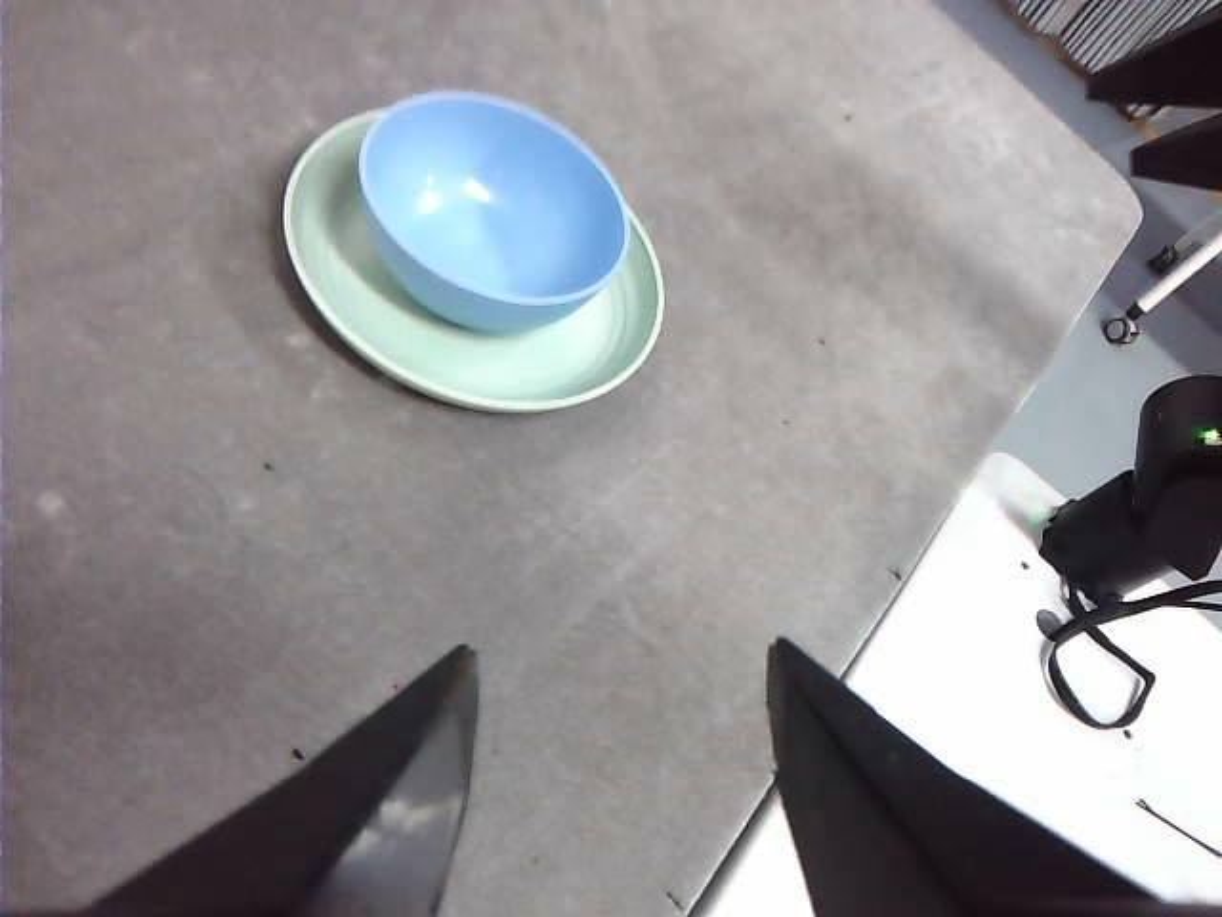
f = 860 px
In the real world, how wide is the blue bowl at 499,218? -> Best guess: 5.2 in.
